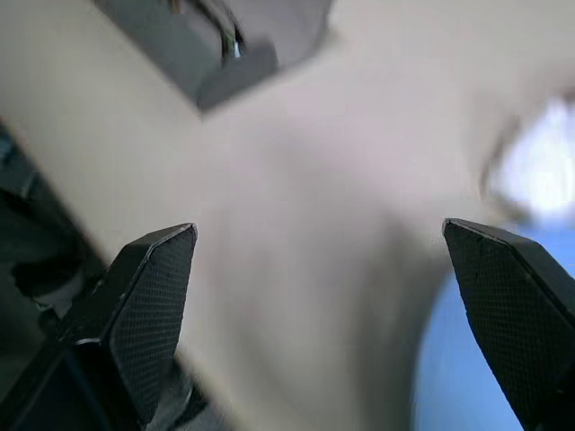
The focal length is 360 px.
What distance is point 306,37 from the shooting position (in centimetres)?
24.8

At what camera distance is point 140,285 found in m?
0.066

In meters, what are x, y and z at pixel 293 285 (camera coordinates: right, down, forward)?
(0.005, 0.034, 0.167)

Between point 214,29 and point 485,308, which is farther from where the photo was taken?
point 214,29

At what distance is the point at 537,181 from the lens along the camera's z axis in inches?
7.81

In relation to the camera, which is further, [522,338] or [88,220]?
[88,220]

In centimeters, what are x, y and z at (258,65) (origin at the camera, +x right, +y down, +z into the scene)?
(-1.5, -8.9, 21.3)

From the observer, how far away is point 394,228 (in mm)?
190

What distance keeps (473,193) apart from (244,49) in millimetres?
157

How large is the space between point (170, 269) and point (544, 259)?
0.079 meters

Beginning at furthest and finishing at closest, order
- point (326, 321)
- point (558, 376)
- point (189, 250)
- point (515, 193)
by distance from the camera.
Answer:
point (515, 193), point (326, 321), point (189, 250), point (558, 376)

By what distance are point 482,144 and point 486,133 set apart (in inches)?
0.45

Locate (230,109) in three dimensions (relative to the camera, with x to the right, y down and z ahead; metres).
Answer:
(-0.031, -0.061, 0.210)

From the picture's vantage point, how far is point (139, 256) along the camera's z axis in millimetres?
71

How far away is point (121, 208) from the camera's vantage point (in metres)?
0.172

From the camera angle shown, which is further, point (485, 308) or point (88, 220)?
point (88, 220)

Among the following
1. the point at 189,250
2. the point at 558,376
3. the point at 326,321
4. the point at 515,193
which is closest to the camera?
the point at 558,376

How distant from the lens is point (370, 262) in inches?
7.06

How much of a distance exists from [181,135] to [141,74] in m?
0.052

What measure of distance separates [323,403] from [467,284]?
91mm

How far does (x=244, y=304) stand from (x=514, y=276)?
0.369 ft

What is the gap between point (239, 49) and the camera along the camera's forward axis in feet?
0.641

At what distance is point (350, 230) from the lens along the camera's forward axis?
186mm
